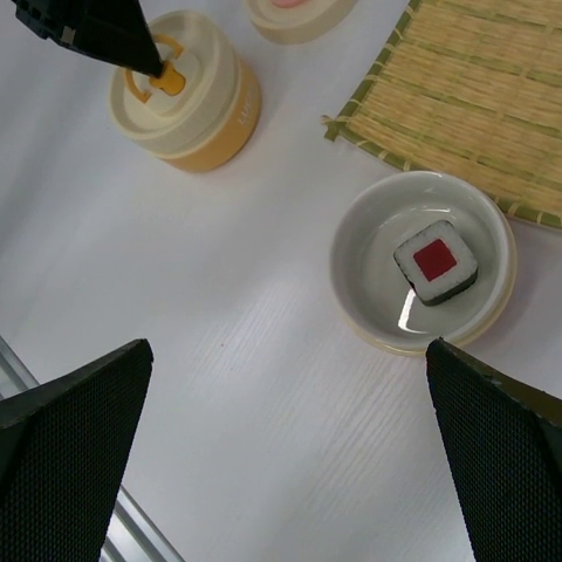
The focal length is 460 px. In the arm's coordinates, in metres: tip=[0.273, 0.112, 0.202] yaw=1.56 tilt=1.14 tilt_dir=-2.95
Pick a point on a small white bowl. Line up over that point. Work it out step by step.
Small white bowl: at (382, 307)
Spot straight below the gripper: (396, 370)
Error right in the image ≈ -0.005 m
Error up in the image ≈ 0.043 m
Image right, in the arm's axes = (cos(yaw), sin(yaw)) = (cos(1.56), sin(1.56)) = (0.011, 1.000)
Image up, in the arm's axes = (-sin(yaw), cos(yaw)) = (-1.000, 0.011)
Move = error right × image right + error up × image up = -0.005 × (0.011, 1.000) + 0.043 × (-1.000, 0.011) = (-0.043, -0.005) m
Goal = tip + move = (0.273, 0.112) + (-0.043, -0.005) = (0.230, 0.107) m
Length of the move = √((-0.043)² + (-0.005)²) = 0.043 m
Lined up to begin with (within 0.02 m)? 0.043 ≥ 0.02, so no
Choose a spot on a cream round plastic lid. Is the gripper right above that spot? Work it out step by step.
Cream round plastic lid: at (282, 20)
Spot straight below the gripper: (396, 370)
Error right in the image ≈ -0.082 m
Error up in the image ≈ 0.301 m
Image right, in the arm's axes = (cos(yaw), sin(yaw)) = (cos(1.56), sin(1.56)) = (0.011, 1.000)
Image up, in the arm's axes = (-sin(yaw), cos(yaw)) = (-1.000, 0.011)
Move = error right × image right + error up × image up = -0.082 × (0.011, 1.000) + 0.301 × (-1.000, 0.011) = (-0.302, -0.079) m
Goal = tip + move = (0.273, 0.112) + (-0.302, -0.079) = (-0.029, 0.033) m
Length of the move = √((-0.302)² + (-0.079)²) = 0.312 m
Lined up (within 0.02 m)? 0.312 ≥ 0.02, so no
